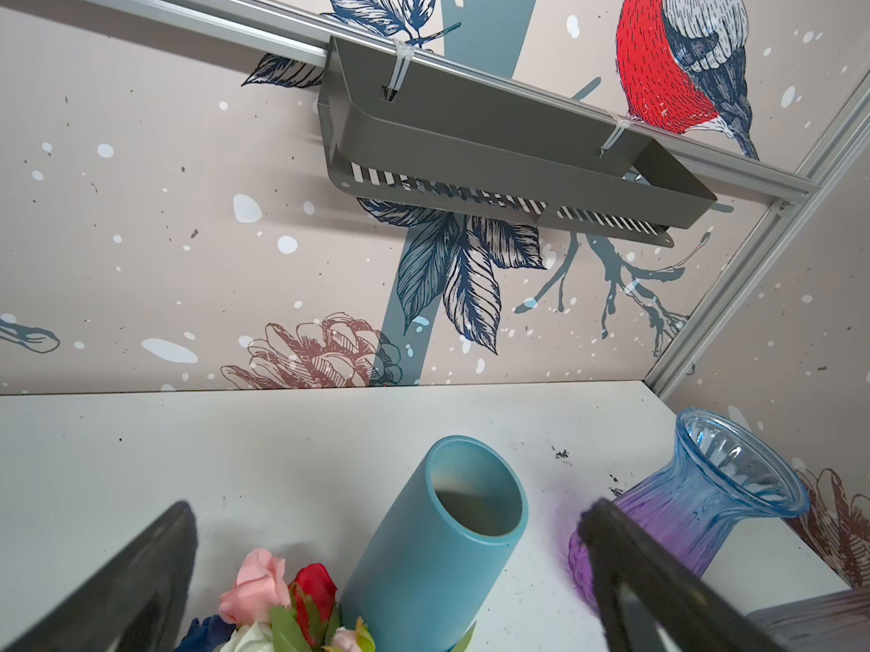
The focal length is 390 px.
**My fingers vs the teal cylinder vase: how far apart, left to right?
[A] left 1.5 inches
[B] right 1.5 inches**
B

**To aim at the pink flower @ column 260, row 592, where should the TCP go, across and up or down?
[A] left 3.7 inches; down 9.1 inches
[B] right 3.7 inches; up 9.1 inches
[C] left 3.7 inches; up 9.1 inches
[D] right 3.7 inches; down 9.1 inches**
A

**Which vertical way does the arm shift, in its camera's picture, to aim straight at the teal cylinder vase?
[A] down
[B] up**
A

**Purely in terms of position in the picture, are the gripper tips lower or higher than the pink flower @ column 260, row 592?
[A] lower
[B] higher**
B

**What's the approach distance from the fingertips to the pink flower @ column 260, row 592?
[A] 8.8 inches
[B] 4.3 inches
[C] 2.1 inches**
B

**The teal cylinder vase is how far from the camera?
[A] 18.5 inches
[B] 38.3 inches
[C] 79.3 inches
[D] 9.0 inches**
D

